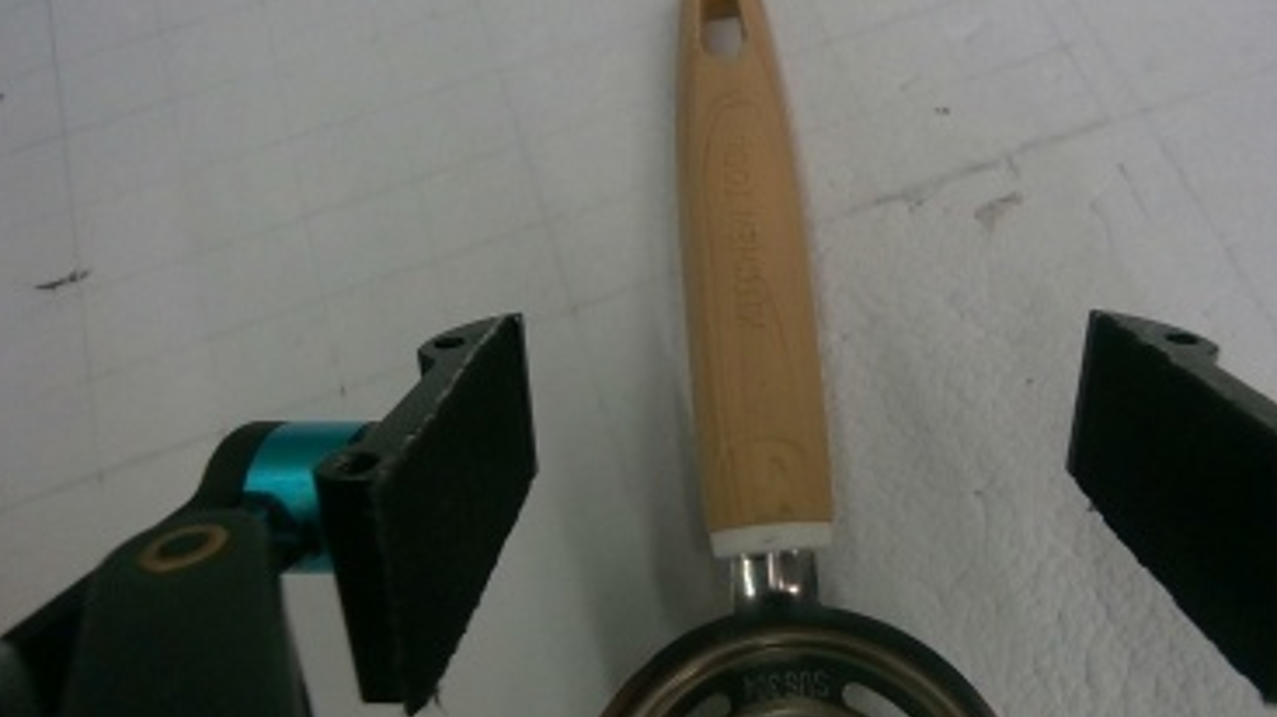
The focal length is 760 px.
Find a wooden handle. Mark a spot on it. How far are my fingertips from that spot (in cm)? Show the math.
Where the fingertips would meet: pixel (782, 374), depth ≈ 11.2 cm
Wooden handle: pixel (746, 262), depth ≈ 13.0 cm
Forward = object depth − fingertip depth = 13.0 − 11.2 = 1.8 cm
Right of the fingertips ≈ -0.5 cm
Down from the fingertips ≈ -1.8 cm
Straight-line distance = √(forward² + right² + down²) = √(1.8² + (-0.5)² + (-1.8)²) = 2.6 cm
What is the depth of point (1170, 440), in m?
0.08
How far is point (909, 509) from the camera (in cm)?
13.5
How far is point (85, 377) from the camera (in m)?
0.15
